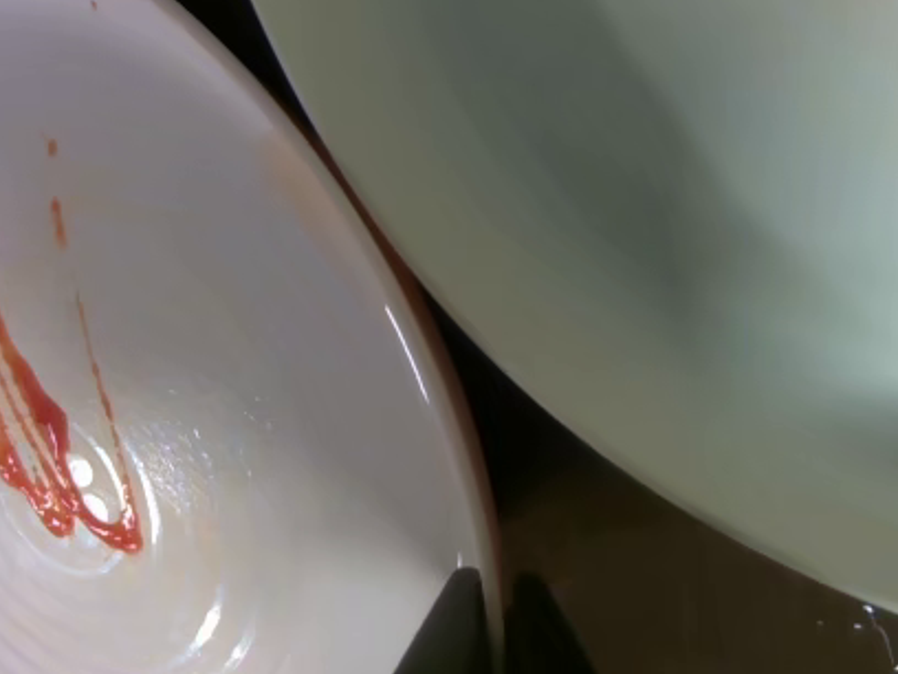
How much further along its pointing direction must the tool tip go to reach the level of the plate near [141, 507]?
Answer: roughly 2.8 centimeters
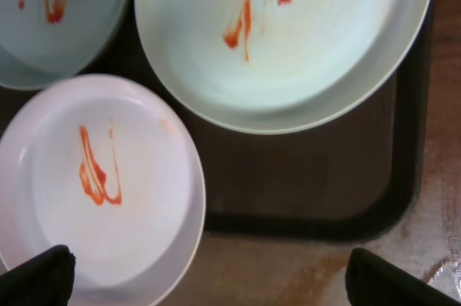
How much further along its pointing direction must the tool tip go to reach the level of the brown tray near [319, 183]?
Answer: roughly 12.1 centimeters
